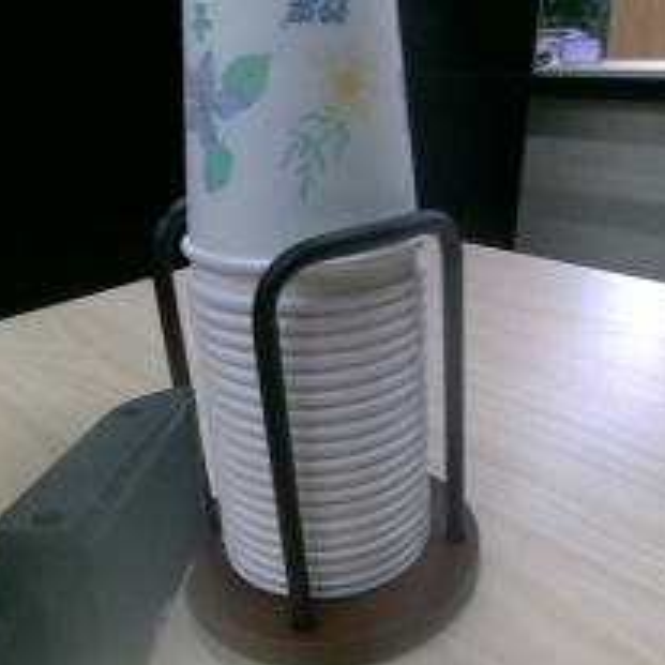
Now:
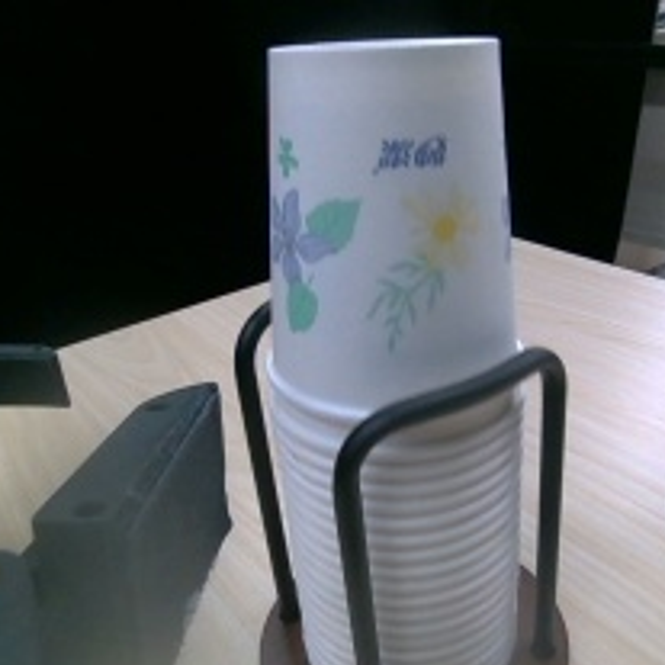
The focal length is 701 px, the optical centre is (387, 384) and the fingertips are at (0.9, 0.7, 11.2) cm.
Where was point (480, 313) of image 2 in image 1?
[381, 172]
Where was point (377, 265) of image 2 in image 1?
[288, 115]
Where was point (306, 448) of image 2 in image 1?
[223, 310]
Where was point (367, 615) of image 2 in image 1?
[289, 470]
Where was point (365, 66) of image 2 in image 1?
out of view
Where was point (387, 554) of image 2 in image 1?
[303, 412]
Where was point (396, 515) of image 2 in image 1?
[311, 370]
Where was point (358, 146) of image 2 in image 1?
[267, 1]
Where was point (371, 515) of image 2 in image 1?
[288, 364]
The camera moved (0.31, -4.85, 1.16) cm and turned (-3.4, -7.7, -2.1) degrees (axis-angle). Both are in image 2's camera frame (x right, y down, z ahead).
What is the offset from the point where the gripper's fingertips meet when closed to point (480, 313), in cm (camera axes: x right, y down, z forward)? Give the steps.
Match in image 1: (381, 172)
Lens distortion: small
With the camera's turn undone = (381, 172) rotated by (3.4, 7.7, 2.1) degrees = (485, 125)
Disparity in y = 125 - 313 = -188 px
Pixels from centre = 125 - 384 = -259 px
Depth = (focal length * move down - pixels from centre * move ahead) / disparity = (701 * (-4.85) - (-259) * 1.16) / (-188) = (-3399.85 - (-300.44)) / (-188) = -3099.41 / (-188) = 16.5 cm
Right of the camera = (x - centre x) * depth / focal length = (480 - 387) * 16.5 / 701 = 2.2 cm
Down from the camera = (y - centre y) * depth / focal length = (313 - 384) * 16.5 / 701 = -1.7 cm
From the fingertips = (right, down, depth) - fingertips = (2.2, -1.7, 16.5) - (0.9, 0.7, 11.2) = (1.3, -2.4, 5.3) cm
Between the fingers? no
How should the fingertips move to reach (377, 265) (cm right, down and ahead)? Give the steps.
Match in image 1: (288, 115)
Lens distortion: small
With the camera's turn undone = (288, 115) rotated by (3.4, 7.7, 2.1) degrees = (392, 67)
Disparity in y = 67 - 265 = -198 px
Pixels from centre = 67 - 384 = -317 px
Depth = (focal length * move down - pixels from centre * move ahead) / disparity = (701 * (-4.85) - (-317) * 1.16) / (-198) = (-3399.85 - (-367.72)) / (-198) = -3032.13 / (-198) = 15.3 cm
Right of the camera = (x - centre x) * depth / focal length = (377 - 387) * 15.3 / 701 = -0.2 cm
Down from the camera = (y - centre y) * depth / focal length = (265 - 384) * 15.3 / 701 = -2.6 cm
From the fingertips = (right, down, depth) - fingertips = (-0.2, -2.6, 15.3) - (0.9, 0.7, 11.2) = (-1.1, -3.3, 4.1) cm
Between the fingers? no
